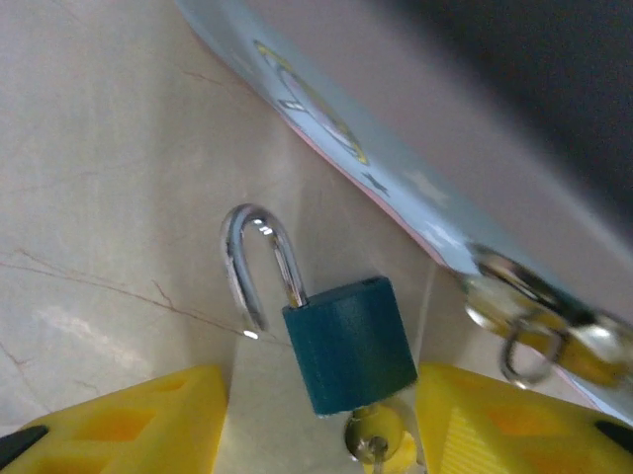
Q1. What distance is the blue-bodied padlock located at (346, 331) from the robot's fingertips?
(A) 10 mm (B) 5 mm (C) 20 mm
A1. C

